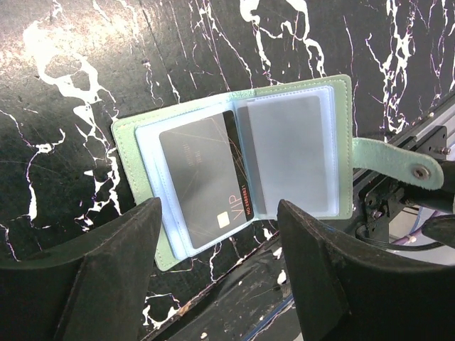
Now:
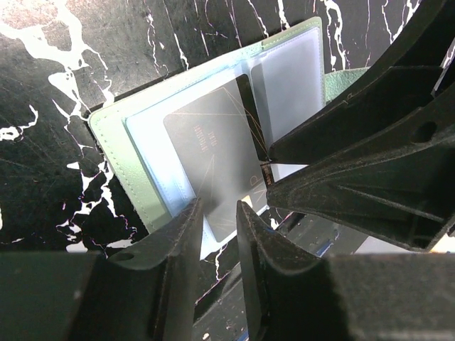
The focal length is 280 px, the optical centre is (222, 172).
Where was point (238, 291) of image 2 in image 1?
[235, 295]
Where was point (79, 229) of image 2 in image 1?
[92, 223]
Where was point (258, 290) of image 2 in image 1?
on the gripper
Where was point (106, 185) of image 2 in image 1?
[114, 189]
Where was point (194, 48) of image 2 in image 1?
[184, 84]
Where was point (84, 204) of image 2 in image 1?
[96, 203]
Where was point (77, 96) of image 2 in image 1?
[93, 122]
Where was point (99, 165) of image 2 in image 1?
[108, 173]
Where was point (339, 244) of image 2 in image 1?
hidden
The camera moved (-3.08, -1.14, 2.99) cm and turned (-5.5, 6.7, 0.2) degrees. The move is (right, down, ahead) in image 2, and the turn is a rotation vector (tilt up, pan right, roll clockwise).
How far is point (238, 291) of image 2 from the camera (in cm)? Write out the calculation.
Match in image 1: (235, 295)
Lens distortion: small
Corrected for the turn = (235, 295) rotated by (5.5, -6.7, -0.2) degrees = (203, 264)
Disparity in x = 203 - 238 = -35 px
Pixels from centre = 203 - 222 = -19 px
Depth = (focal length × move right - pixels from centre × move ahead) / disparity = (280 × (-3.08) - (-19) × 2.99) / (-35) = (-862.4 - (-56.81)) / (-35) = -805.59 / (-35) = 23.0 cm
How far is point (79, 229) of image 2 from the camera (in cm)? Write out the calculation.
Match in image 1: (92, 223)
Lens distortion: small
Corrected for the turn = (92, 223) rotated by (5.5, -6.7, -0.2) degrees = (52, 198)
Disparity in y = 198 - 229 = -31 px
Pixels from centre = 198 - 172 = 26 px
Depth = (focal length × move down - pixels from centre × move ahead) / disparity = (280 × (-1.14) - 26 × 2.99) / (-31) = (-319.2 - 77.74) / (-31) = -396.94 / (-31) = 12.8 cm
